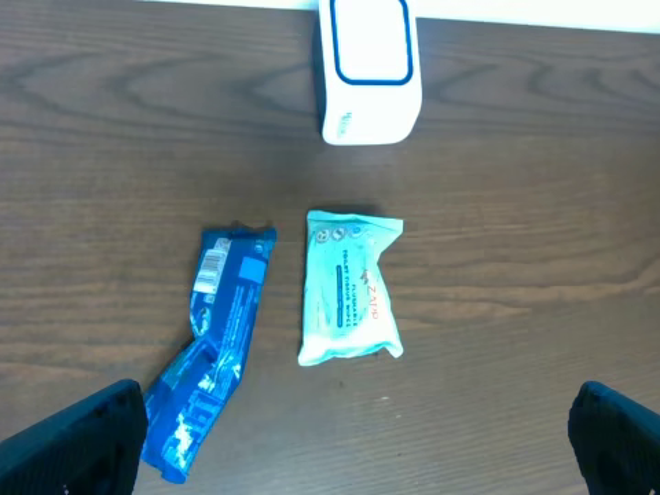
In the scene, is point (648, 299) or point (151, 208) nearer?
point (151, 208)

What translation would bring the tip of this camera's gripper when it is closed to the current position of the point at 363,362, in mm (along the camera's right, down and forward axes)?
(24, 62, 277)

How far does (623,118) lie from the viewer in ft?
1.717

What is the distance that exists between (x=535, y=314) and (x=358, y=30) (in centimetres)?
30.6

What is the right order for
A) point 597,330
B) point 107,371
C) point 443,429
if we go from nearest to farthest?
1. point 107,371
2. point 443,429
3. point 597,330

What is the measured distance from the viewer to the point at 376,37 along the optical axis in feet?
1.268

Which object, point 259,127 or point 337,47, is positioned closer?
point 337,47

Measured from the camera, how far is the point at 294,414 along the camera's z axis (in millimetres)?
350

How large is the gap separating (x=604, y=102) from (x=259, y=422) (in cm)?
53.1

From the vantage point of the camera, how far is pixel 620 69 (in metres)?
0.551

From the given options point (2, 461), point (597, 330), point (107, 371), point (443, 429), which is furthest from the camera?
point (597, 330)

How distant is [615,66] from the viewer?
1.807 ft

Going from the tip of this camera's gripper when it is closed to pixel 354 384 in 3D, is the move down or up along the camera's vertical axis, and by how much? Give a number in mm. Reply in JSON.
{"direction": "down", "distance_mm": 78}

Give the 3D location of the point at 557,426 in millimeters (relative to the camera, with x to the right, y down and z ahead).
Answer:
(203, 160, 384)

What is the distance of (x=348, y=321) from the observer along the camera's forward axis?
1.123ft

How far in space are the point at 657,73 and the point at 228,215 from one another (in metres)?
0.587

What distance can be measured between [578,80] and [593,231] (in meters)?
0.203

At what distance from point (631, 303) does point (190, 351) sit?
427 mm

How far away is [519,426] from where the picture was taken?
37.8 cm

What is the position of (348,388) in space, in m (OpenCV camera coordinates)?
(0.016, 0.115, 0.364)

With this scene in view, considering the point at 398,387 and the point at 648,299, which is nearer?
the point at 398,387

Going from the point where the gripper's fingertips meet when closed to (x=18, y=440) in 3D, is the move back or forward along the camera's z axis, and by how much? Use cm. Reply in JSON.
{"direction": "back", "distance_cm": 2.6}

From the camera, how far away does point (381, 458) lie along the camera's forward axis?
350 mm

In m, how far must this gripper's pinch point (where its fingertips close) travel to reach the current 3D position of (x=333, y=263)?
0.265

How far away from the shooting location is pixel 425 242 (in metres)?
0.418

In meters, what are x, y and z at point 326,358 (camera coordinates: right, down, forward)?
(-0.002, 0.088, 0.357)

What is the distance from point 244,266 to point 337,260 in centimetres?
7.3
